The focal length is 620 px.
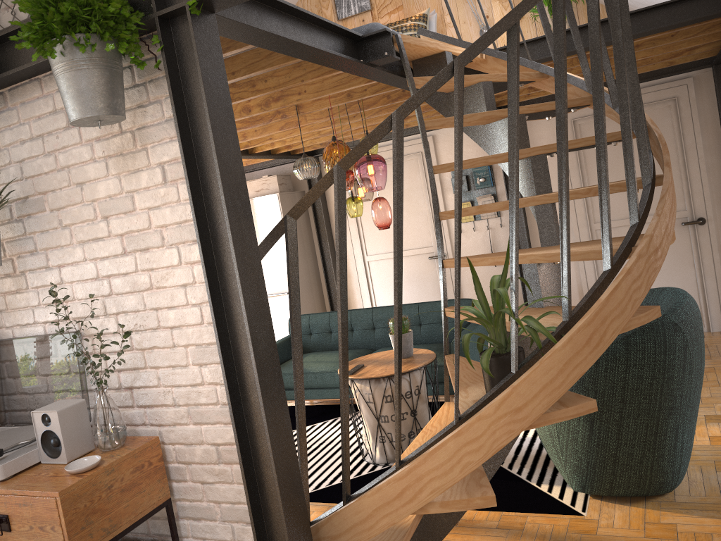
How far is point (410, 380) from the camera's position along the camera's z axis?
393cm

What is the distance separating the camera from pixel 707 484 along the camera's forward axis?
3.11 metres

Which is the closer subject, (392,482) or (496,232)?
(392,482)

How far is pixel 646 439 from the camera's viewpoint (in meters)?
2.94

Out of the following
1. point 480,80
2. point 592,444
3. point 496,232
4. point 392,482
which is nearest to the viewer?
point 392,482

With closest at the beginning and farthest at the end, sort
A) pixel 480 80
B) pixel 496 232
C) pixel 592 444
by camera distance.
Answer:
pixel 592 444
pixel 480 80
pixel 496 232

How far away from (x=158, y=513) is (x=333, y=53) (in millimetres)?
2022

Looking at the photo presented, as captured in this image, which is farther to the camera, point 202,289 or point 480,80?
point 480,80

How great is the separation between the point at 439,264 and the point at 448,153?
12.3 feet

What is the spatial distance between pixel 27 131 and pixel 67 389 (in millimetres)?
1012

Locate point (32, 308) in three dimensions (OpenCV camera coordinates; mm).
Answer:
(-1325, 262, 2516)

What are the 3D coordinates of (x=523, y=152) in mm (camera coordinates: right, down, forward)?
(777, -436, 2973)

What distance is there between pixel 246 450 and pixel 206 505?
1.20 feet

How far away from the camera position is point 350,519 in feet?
6.97

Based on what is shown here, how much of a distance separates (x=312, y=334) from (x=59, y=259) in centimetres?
356

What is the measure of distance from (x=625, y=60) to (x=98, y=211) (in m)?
2.15

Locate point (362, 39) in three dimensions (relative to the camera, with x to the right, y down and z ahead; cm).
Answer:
(1, -103, 313)

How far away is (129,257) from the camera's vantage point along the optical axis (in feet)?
7.41

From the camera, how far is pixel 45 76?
2.33 m

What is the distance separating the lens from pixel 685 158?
562 centimetres

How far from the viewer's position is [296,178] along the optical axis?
7374 mm

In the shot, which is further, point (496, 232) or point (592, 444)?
point (496, 232)

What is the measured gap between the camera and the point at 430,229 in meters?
6.73
